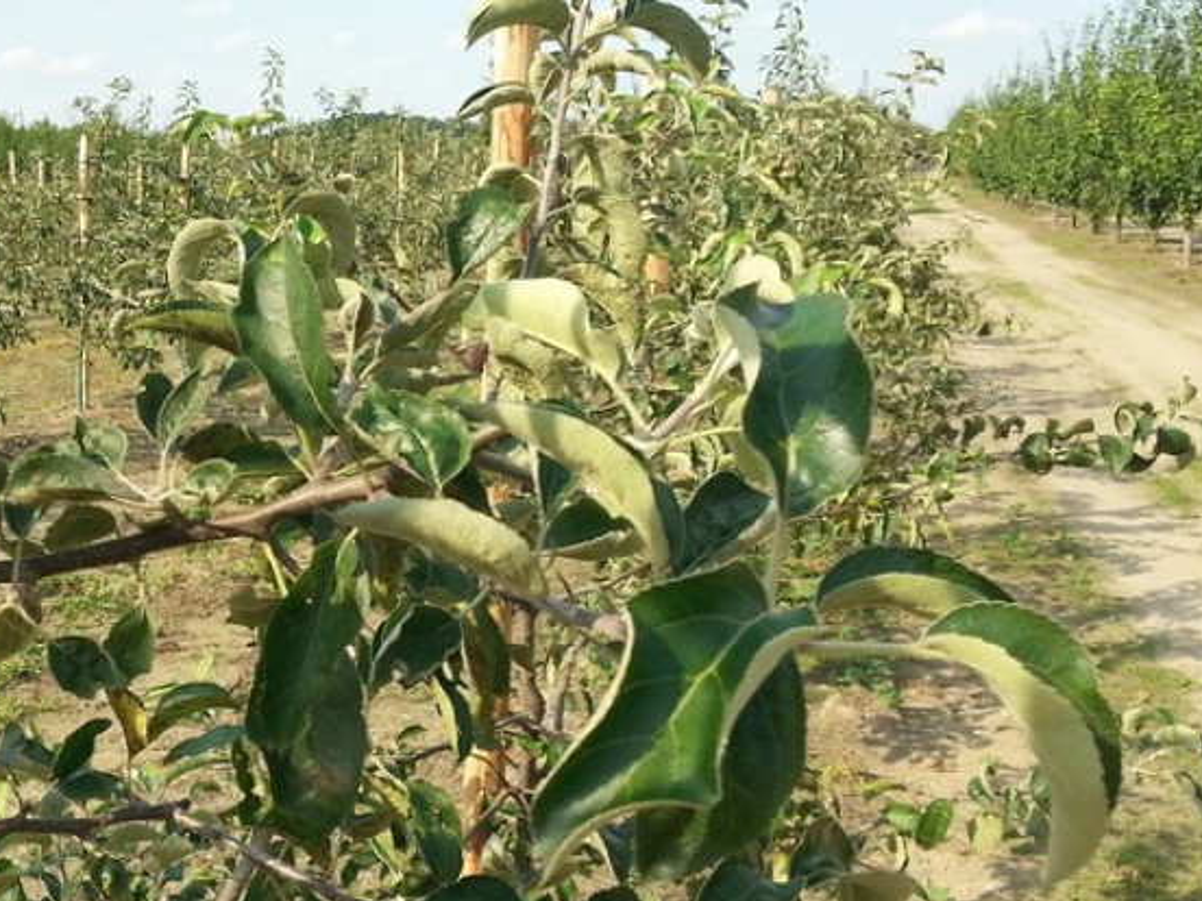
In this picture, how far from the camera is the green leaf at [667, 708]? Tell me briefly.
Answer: About 43.9 centimeters from the camera.
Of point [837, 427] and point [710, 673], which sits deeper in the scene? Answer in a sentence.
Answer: Point [837, 427], it's more distant.
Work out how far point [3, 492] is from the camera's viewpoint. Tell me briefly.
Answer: Approximately 62.9 centimeters.
